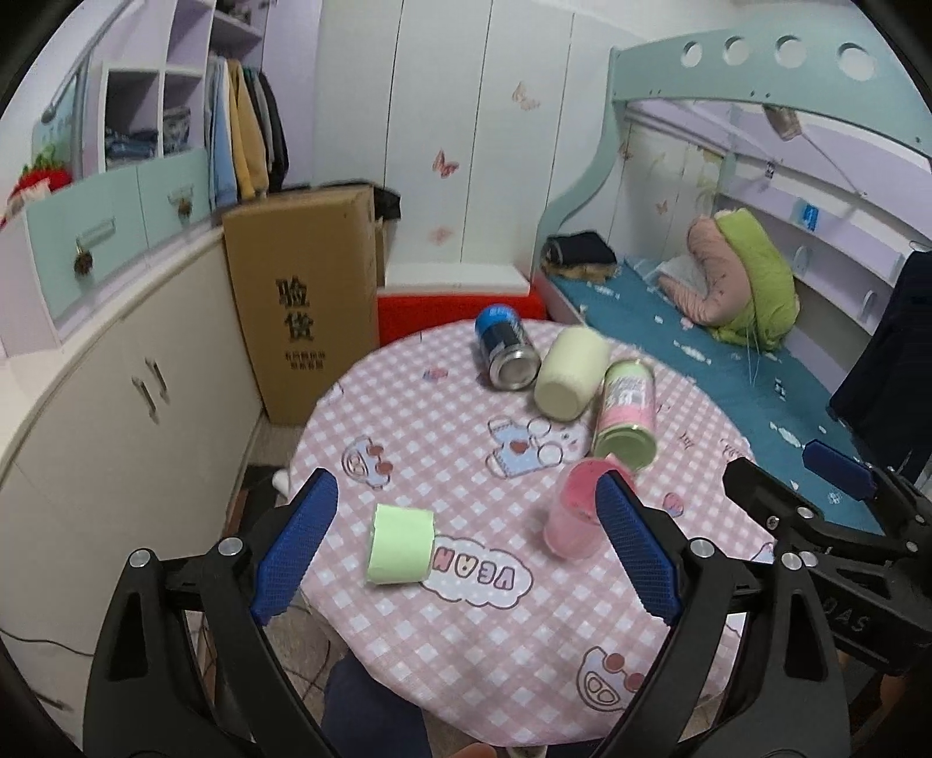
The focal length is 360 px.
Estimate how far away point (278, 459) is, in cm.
116.2
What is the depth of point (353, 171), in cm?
138.8
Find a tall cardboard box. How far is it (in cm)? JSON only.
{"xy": [302, 251], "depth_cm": 90.6}
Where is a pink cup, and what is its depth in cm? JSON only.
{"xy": [574, 535], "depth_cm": 24.3}
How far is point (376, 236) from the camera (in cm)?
128.8
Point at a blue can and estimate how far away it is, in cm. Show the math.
Pixel: (512, 361)
Opposite edges: (482, 354), (529, 340)
Apparent size = √((529 − 482)² + (354 − 340)²) = 49 px
Real size ≈ 6.1 cm
Depth = focal length × real size ÷ apparent size = 360 × 6.1 ÷ 49 = 44.8 cm
